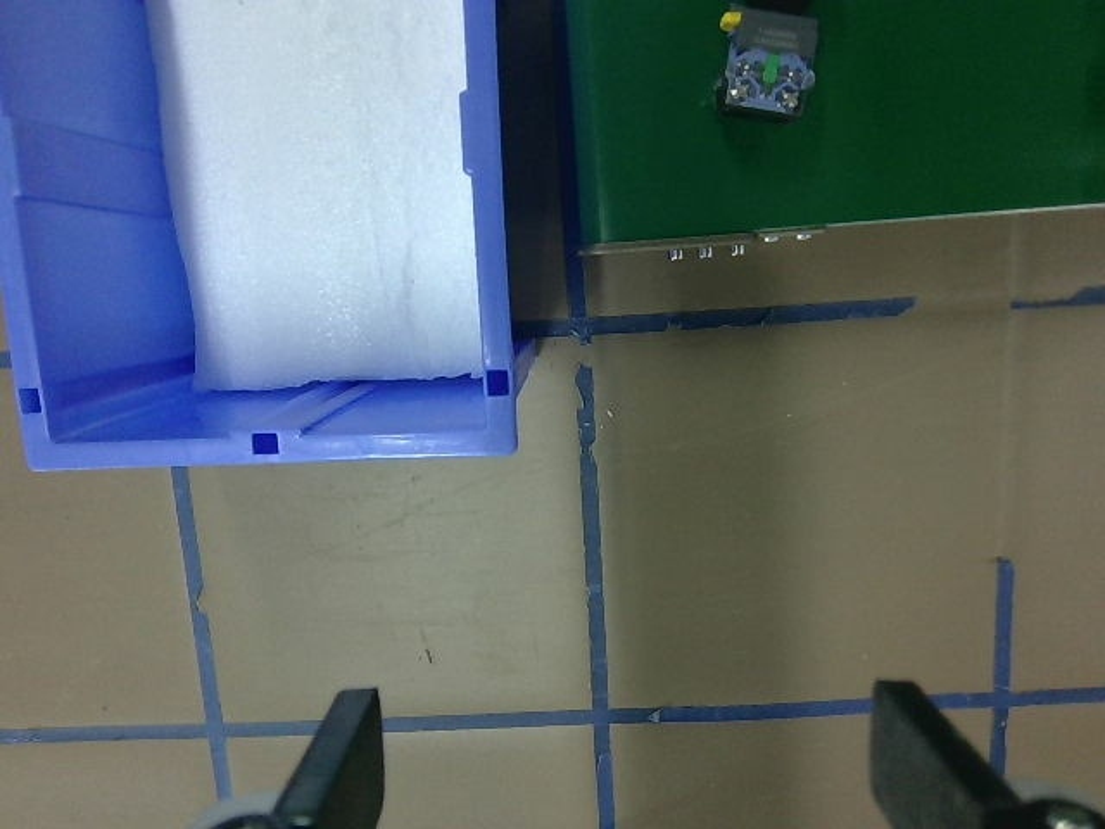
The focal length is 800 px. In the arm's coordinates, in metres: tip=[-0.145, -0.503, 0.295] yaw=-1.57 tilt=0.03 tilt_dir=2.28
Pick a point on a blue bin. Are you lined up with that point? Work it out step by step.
Blue bin: pixel (97, 303)
Spot straight below the gripper: (595, 446)
Gap right in the image ≈ -0.222 m
Gap up in the image ≈ 0.086 m
Image right, in the arm's axes = (cos(yaw), sin(yaw)) = (cos(-1.57), sin(-1.57)) = (0.001, -1.000)
Image up, in the arm's axes = (-sin(yaw), cos(yaw)) = (1.000, 0.001)
Move = gap right · image right + gap up · image up = -0.222 · (0.001, -1.000) + 0.086 · (1.000, 0.001) = (0.086, 0.222) m
Goal = tip + move = (-0.145, -0.503) + (0.086, 0.222) = (-0.059, -0.281) m
Distance to move = √(0.086² + 0.222²) = 0.238 m
Lined up (within 0.02 m)? 0.238 ≥ 0.02, so no
